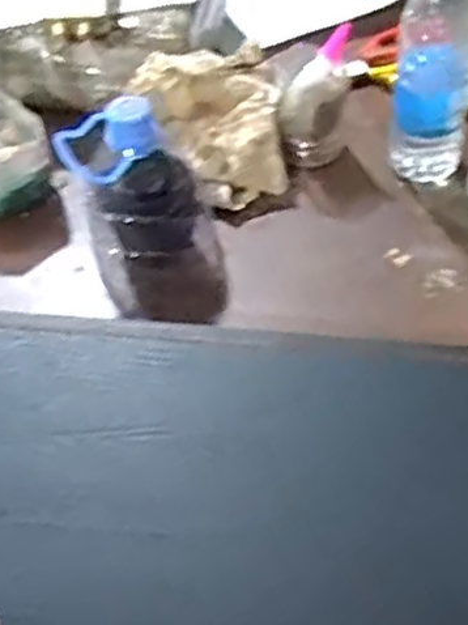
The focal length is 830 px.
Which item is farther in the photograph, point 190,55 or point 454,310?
point 190,55

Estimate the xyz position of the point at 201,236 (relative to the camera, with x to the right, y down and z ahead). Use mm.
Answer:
(-26, -62, 670)

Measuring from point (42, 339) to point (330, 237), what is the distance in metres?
0.28

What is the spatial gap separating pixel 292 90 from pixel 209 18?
0.526 ft

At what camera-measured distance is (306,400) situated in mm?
464

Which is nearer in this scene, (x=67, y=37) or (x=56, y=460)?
(x=56, y=460)

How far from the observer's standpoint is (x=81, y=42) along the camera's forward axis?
0.72 metres

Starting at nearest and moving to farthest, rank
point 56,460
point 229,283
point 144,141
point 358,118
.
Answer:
point 56,460 → point 144,141 → point 229,283 → point 358,118

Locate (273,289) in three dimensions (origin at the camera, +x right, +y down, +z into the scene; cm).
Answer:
(3.3, -1.9, 68.1)

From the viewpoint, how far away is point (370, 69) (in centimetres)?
81.3

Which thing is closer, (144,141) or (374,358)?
(374,358)

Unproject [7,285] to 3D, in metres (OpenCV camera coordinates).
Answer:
(-0.185, -0.022, 0.686)

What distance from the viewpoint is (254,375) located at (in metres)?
0.48

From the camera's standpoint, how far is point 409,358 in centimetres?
47.1

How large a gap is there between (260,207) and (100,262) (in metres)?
0.15

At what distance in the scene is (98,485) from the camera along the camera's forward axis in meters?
0.45

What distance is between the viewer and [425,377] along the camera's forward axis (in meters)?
0.46

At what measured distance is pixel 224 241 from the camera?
2.317ft

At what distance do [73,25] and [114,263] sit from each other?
0.20m

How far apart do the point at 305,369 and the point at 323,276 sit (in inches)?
8.62

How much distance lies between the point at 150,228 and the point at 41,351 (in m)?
0.18

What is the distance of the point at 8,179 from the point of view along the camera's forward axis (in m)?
0.69

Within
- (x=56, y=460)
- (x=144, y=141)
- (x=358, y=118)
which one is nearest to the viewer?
(x=56, y=460)
